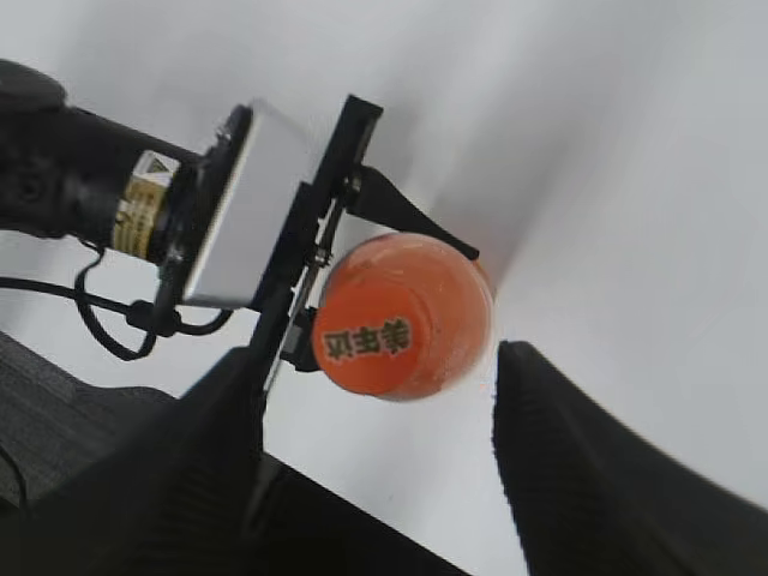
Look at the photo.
**Question:** How wide should I open the fingers to get around the orange cap located at 372,333 (cm)? No need to be exact. Write numbers in words.
**Answer:** three centimetres

**Question:** Measure longest side of the label located at 156,168. [cm] No need to be exact. Write numbers in words.
**Answer:** five centimetres

**Question:** The bottle located at 406,306 — depth (cm)? No need to be exact. Write numbers in words.
**Answer:** fourteen centimetres

**Question:** Find which of the label located at 156,168 and the orange cap located at 372,333 lies farther from the camera.
**Answer:** the label

